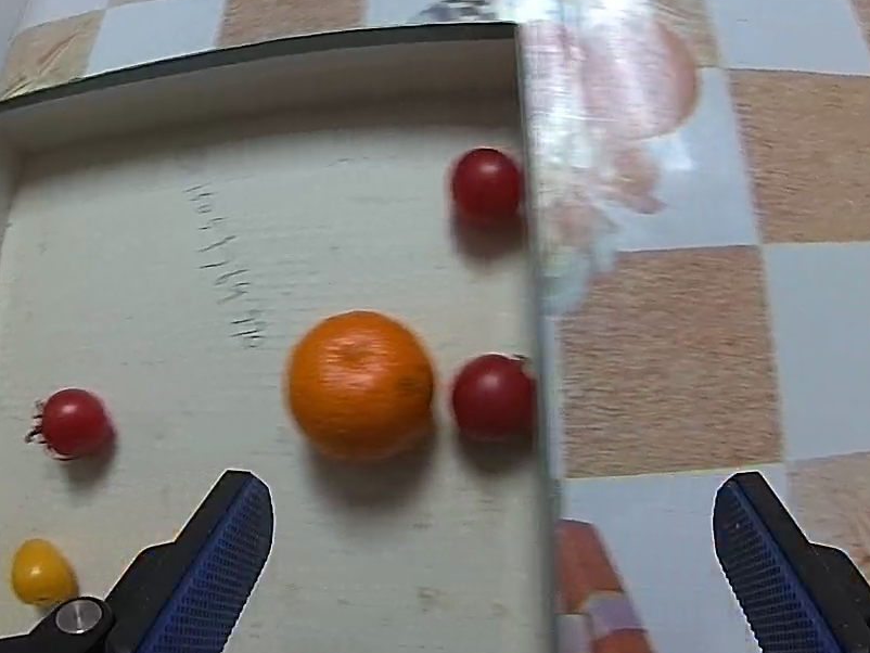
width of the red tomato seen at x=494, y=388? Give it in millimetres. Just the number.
22

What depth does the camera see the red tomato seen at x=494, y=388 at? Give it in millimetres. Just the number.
168

